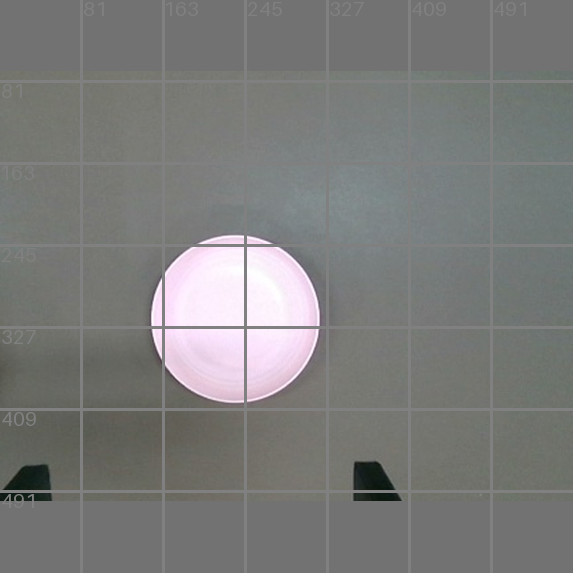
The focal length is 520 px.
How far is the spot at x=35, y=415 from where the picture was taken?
60.6 centimetres
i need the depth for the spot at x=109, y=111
59.9 centimetres
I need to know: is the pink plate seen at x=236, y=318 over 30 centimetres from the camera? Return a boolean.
true
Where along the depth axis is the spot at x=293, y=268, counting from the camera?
60.7 centimetres
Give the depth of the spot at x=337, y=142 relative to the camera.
62.3 centimetres
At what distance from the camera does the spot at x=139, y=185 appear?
60.5 centimetres
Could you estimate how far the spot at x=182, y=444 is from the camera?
62.2 centimetres
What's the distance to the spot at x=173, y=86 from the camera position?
60.4 centimetres
